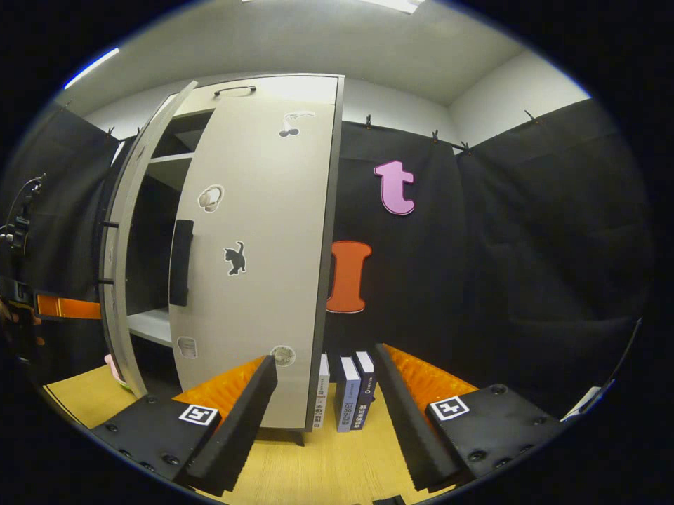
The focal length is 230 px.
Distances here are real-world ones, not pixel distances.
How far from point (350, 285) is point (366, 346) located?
31.1cm

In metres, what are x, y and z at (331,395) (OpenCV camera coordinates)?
(-0.010, 0.639, 0.714)

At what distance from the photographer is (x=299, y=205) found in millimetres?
385

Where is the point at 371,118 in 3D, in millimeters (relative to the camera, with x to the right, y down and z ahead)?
(214, -874, 1063)

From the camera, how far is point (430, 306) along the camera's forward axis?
907 mm

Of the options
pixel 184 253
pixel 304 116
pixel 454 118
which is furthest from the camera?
pixel 454 118

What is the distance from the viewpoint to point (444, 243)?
94.2cm

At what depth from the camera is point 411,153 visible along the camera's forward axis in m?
0.997

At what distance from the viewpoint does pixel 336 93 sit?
428 millimetres

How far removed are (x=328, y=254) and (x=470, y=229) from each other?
2.842 feet

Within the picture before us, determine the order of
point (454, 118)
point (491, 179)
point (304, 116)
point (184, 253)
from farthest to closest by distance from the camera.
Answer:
point (454, 118) > point (491, 179) > point (304, 116) > point (184, 253)

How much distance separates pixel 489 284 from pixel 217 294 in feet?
3.220

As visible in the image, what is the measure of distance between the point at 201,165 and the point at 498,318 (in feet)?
3.705

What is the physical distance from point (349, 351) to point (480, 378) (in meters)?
0.625

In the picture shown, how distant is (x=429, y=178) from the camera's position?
98.2 centimetres

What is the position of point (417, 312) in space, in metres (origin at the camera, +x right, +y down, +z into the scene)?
(0.355, 0.293, 0.903)

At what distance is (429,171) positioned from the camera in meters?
0.990

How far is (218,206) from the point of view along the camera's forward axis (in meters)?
0.364

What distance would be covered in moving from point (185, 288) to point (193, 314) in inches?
2.34

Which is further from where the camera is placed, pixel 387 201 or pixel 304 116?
pixel 387 201

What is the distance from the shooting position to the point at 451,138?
1.096 meters

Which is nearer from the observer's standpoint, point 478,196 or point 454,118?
point 478,196
